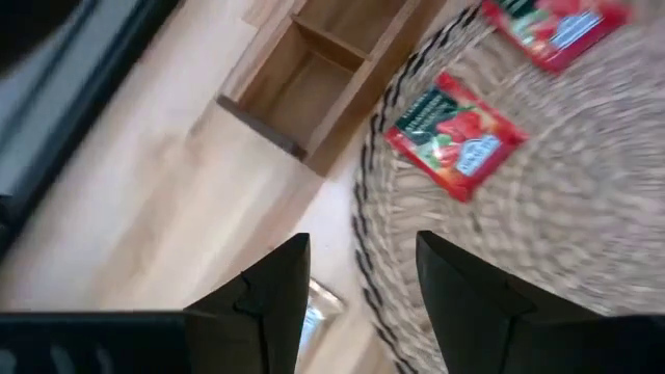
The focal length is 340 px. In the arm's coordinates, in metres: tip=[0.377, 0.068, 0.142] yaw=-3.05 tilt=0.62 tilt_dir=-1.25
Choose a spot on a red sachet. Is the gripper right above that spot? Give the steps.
Red sachet: pixel (451, 133)
Where the gripper would land: (380, 264)
Error right in the picture ≈ 0.053 m
Error up in the picture ≈ 0.088 m
Picture right, in the arm's axes = (cos(yaw), sin(yaw)) = (cos(-3.05), sin(-3.05)) = (-0.996, -0.091)
Picture up, in the arm's axes = (-sin(yaw), cos(yaw)) = (0.091, -0.996)
Move = error right · picture right + error up · picture up = 0.053 · (-0.996, -0.091) + 0.088 · (0.091, -0.996) = (-0.045, -0.092) m
Target = tip + move = (0.377, 0.068) + (-0.045, -0.092) = (0.332, -0.024) m
Length of the move = √((-0.045)² + (-0.092)²) = 0.102 m
Lined up (within 0.02 m)? 0.102 ≥ 0.02, so no
